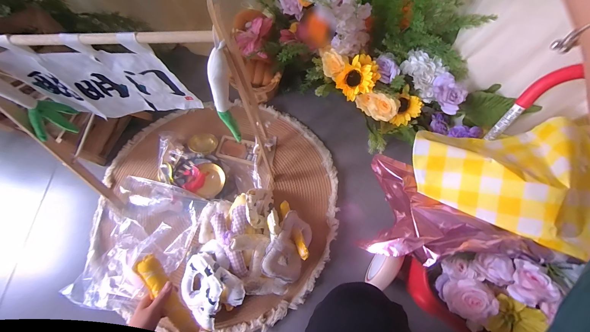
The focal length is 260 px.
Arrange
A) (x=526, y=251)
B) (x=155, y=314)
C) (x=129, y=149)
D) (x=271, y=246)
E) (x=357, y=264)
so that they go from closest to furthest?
(x=526, y=251)
(x=155, y=314)
(x=271, y=246)
(x=357, y=264)
(x=129, y=149)

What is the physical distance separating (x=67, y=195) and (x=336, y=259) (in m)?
1.095

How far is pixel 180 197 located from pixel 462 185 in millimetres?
763

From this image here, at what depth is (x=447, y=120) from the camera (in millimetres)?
739

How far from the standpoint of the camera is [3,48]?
46.0cm

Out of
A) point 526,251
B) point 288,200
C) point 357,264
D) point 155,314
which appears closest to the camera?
point 526,251

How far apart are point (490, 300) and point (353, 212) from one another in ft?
1.373

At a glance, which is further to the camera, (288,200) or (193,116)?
(193,116)

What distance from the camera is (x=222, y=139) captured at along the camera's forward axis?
3.082ft

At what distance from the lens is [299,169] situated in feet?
2.965

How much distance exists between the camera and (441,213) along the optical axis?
1.603 feet

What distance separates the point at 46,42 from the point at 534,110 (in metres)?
0.934

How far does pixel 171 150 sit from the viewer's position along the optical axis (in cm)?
88.4

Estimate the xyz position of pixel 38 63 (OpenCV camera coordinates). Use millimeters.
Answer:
(-484, -194, 484)

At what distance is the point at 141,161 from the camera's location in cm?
94.3

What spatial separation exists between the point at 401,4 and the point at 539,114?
377mm

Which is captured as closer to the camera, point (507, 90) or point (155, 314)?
point (155, 314)

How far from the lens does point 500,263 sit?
45.6 centimetres

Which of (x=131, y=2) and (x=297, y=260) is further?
(x=131, y=2)

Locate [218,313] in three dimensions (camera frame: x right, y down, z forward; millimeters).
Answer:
(-214, 412, 720)

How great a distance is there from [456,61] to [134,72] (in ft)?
2.342

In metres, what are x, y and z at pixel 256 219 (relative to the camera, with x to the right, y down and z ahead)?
(-0.112, 0.154, 0.746)

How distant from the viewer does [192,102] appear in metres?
0.611
